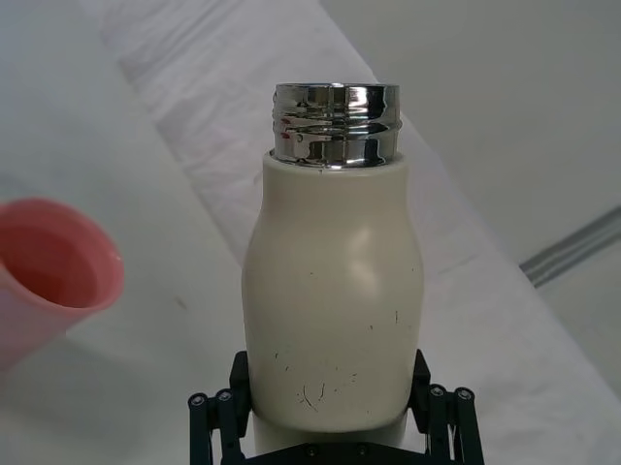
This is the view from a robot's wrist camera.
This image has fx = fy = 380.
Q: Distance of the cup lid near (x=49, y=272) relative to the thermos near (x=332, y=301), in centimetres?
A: ~19.1cm.
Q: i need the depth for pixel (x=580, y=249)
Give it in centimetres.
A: ~66.7cm.
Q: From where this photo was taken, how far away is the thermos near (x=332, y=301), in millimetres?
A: ~115mm.
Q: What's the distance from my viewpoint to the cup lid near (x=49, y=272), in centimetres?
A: ~22.0cm.
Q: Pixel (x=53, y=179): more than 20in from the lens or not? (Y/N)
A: N.
